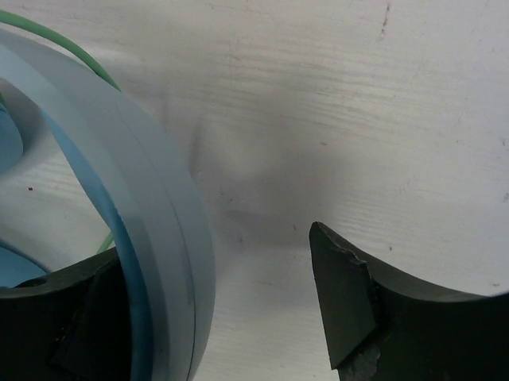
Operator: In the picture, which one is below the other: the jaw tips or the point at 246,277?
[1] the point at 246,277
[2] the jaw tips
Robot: [1] the point at 246,277
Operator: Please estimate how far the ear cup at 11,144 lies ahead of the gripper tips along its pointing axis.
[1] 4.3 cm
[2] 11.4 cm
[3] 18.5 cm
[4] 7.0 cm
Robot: [1] 4.3 cm
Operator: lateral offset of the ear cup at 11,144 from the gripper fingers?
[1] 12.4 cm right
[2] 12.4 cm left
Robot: [2] 12.4 cm left
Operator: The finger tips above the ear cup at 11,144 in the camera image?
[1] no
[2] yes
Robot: [1] no
